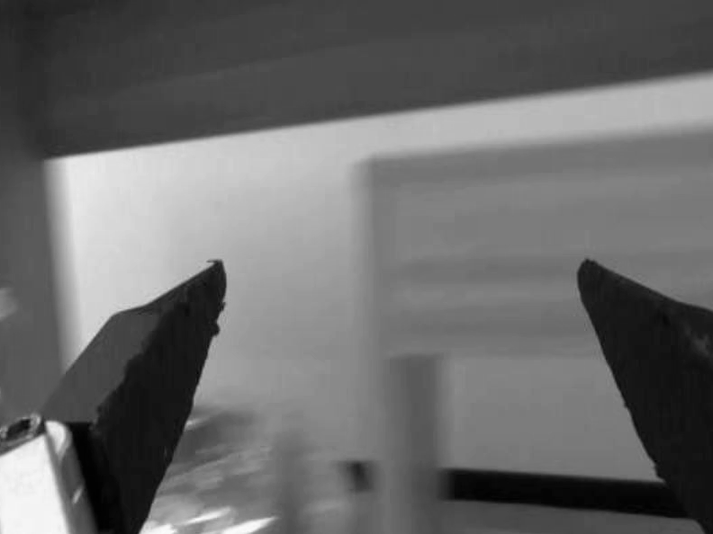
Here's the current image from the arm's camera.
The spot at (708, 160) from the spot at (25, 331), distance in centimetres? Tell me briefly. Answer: 88.5 cm
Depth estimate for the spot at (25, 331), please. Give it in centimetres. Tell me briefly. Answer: Roughly 72.1 cm.
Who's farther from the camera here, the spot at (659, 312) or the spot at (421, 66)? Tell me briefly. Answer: Looks like the spot at (421, 66).
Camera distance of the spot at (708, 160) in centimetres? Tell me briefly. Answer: It's roughly 21.3 cm from the lens.
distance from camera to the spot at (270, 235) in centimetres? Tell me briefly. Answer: The depth is 99.6 cm.
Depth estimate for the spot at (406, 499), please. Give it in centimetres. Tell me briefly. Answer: About 28.5 cm.
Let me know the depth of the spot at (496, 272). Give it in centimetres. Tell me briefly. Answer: Estimated at 25.1 cm.
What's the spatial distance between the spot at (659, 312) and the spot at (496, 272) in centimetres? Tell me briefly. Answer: ~15.8 cm
